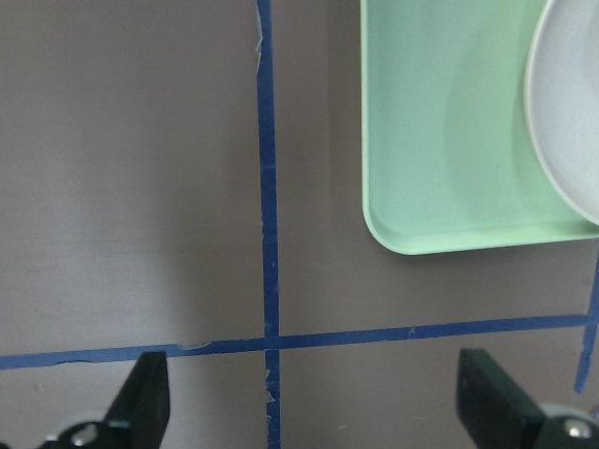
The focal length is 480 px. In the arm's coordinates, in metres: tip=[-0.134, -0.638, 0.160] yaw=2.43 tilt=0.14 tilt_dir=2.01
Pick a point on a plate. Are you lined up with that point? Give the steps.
Plate: at (563, 62)
Spot straight below the gripper: (268, 241)
Offset right in the image ≈ 0.185 m
Offset up in the image ≈ 0.109 m
Image right, in the arm's axes = (cos(yaw), sin(yaw)) = (cos(2.43), sin(2.43)) = (-0.757, 0.653)
Image up, in the arm's axes = (-sin(yaw), cos(yaw)) = (-0.653, -0.757)
Move = offset right · image right + offset up · image up = 0.185 · (-0.757, 0.653) + 0.109 · (-0.653, -0.757) = (-0.211, 0.038) m
New position = tip + move = (-0.134, -0.638) + (-0.211, 0.038) = (-0.345, -0.600) m
Length of the move = √((-0.211)² + 0.038²) = 0.214 m
Lined up (within 0.02 m)? 0.214 ≥ 0.02, so no
